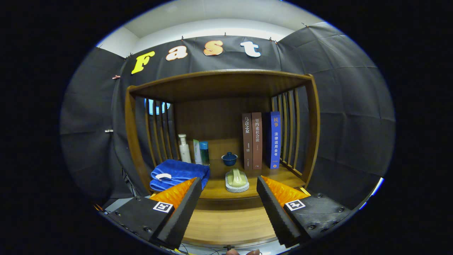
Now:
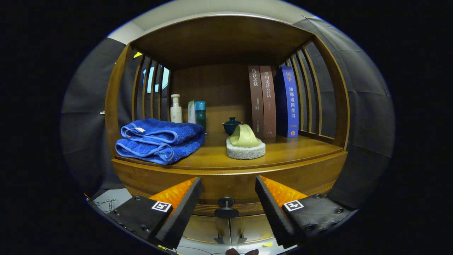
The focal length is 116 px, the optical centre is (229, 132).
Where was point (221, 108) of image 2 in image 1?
[219, 140]
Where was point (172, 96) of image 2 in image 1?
[180, 136]
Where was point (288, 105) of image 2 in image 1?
[272, 146]
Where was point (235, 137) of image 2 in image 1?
[231, 177]
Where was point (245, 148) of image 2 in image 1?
[236, 187]
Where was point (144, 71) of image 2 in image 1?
[151, 113]
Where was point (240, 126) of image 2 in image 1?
[233, 170]
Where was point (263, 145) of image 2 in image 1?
[247, 184]
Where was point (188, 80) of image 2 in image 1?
[190, 114]
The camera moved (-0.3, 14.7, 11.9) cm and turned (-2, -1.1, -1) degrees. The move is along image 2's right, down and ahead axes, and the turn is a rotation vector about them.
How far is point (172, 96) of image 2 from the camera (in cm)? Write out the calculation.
Same point in image 1: (180, 136)
Lens distortion: too large to triangulate
Estimated depth: about 36.7 cm
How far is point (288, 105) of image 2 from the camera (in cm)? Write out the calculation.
Same point in image 1: (272, 146)
Lens distortion: too large to triangulate
Estimated depth: about 31.6 cm
